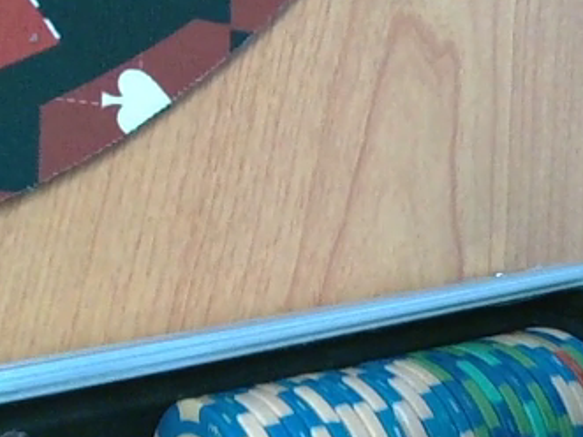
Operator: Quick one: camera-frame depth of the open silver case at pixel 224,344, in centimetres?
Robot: 11.7 centimetres
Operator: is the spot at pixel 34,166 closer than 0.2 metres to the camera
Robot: yes
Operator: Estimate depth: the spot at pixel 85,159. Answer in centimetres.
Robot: 14.3 centimetres
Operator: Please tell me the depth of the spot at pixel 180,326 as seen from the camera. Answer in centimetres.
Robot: 14.8 centimetres
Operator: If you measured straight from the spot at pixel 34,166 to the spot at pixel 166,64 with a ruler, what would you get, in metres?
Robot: 0.037 metres
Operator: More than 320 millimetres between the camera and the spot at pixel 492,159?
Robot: no
